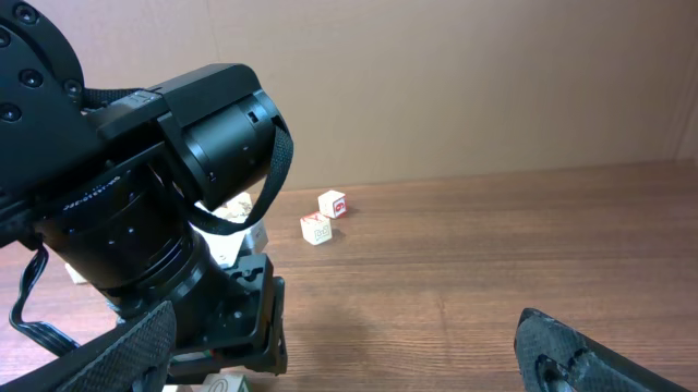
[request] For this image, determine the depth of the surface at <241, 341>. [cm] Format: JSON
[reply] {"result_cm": 19.4}
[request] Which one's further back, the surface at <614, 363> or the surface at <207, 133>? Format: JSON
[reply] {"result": "surface at <207, 133>"}
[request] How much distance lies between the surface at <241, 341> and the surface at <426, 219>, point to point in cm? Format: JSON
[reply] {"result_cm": 35.1}
